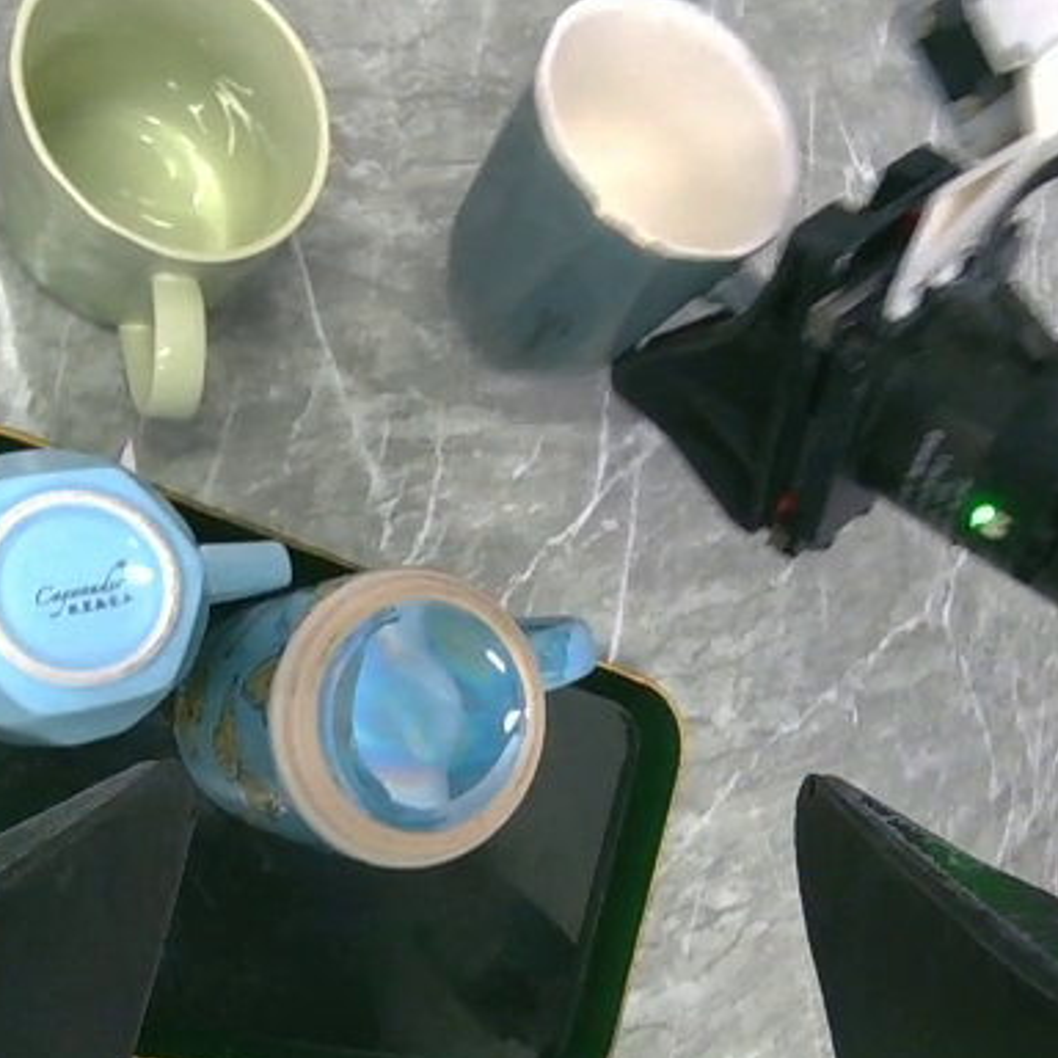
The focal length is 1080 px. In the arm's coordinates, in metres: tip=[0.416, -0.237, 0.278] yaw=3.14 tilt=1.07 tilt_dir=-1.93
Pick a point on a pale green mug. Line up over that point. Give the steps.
Pale green mug: at (163, 147)
Where the gripper would land: (109, 765)
Gap right in the image ≈ 0.006 m
Gap up in the image ≈ 0.218 m
Image right, in the arm's axes = (cos(yaw), sin(yaw)) = (cos(3.14), sin(3.14)) = (-1.000, 0.002)
Image up, in the arm's axes = (-sin(yaw), cos(yaw)) = (-0.002, -1.000)
Move = gap right × image right + gap up × image up = 0.006 × (-1.000, 0.002) + 0.218 × (-0.002, -1.000) = (-0.006, -0.218) m
Goal = tip + move = (0.416, -0.237) + (-0.006, -0.218) = (0.410, -0.455) m
Length of the move = √((-0.006)² + (-0.218)²) = 0.218 m
Lined up before the move (within 0.02 m)? 0.218 ≥ 0.02, so no
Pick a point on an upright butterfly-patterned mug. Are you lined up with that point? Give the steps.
Upright butterfly-patterned mug: at (403, 725)
Where the gripper would land: (109, 765)
Gap right in the image ≈ 0.054 m
Gap up in the image ≈ 0.013 m
Image right, in the arm's axes = (cos(yaw), sin(yaw)) = (cos(3.14), sin(3.14)) = (-1.000, 0.002)
Image up, in the arm's axes = (-sin(yaw), cos(yaw)) = (-0.002, -1.000)
Move = gap right × image right + gap up × image up = 0.054 × (-1.000, 0.002) + 0.013 × (-0.002, -1.000) = (-0.054, -0.013) m
Goal = tip + move = (0.416, -0.237) + (-0.054, -0.013) = (0.362, -0.250) m
Length of the move = √((-0.054)² + (-0.013)²) = 0.056 m
Lined up (within 0.02 m)? 0.056 ≥ 0.02, so no
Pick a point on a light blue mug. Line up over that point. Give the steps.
Light blue mug: at (64, 588)
Where the gripper would land: (109, 765)
Gap right in the image ≈ -0.035 m
Gap up in the image ≈ 0.043 m
Image right, in the arm's axes = (cos(yaw), sin(yaw)) = (cos(3.14), sin(3.14)) = (-1.000, 0.002)
Image up, in the arm's axes = (-sin(yaw), cos(yaw)) = (-0.002, -1.000)
Move = gap right × image right + gap up × image up = -0.035 × (-1.000, 0.002) + 0.043 × (-0.002, -1.000) = (0.035, -0.043) m
Goal = tip + move = (0.416, -0.237) + (0.035, -0.043) = (0.451, -0.280) m
Length of the move = √(0.035² + (-0.043)²) = 0.055 m
Lined up before the move (within 0.02 m)? 0.055 ≥ 0.02, so no
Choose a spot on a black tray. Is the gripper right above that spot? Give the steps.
Black tray: at (480, 968)
Where the gripper would land: (109, 765)
Gap right in the image ≈ 0.147 m
Gap up in the image ≈ -0.081 m
Image right, in the arm's axes = (cos(yaw), sin(yaw)) = (cos(3.14), sin(3.14)) = (-1.000, 0.002)
Image up, in the arm's axes = (-sin(yaw), cos(yaw)) = (-0.002, -1.000)
Move = gap right × image right + gap up × image up = 0.147 × (-1.000, 0.002) + (-0.081) × (-0.002, -1.000) = (-0.147, 0.081) m
Goal = tip + move = (0.416, -0.237) + (-0.147, 0.081) = (0.269, -0.156) m
Length of the move = √((-0.147)² + 0.081²) = 0.168 m
Lined up (within 0.02 m)? 0.168 ≥ 0.02, so no
